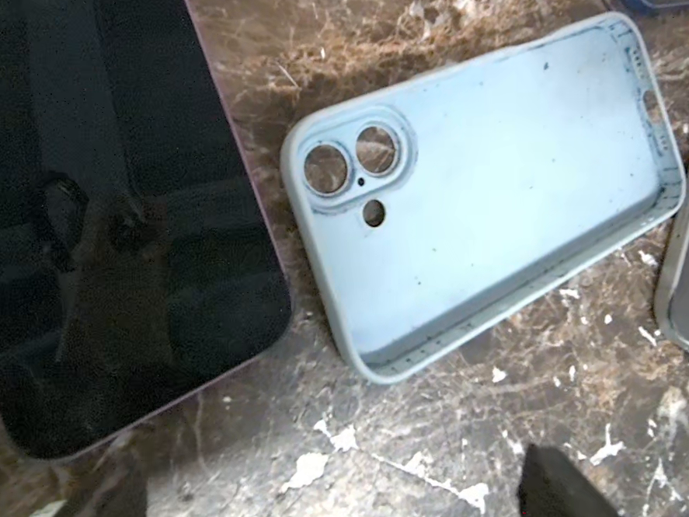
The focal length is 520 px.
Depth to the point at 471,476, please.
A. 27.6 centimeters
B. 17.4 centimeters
B.

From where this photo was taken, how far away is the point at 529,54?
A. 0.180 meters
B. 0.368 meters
A.

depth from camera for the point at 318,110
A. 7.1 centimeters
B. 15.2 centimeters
B.

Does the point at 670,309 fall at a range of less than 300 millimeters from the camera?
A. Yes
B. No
A.

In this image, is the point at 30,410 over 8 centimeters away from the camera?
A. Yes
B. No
A.

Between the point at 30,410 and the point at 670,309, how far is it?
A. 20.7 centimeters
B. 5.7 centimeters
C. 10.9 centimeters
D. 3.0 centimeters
A.

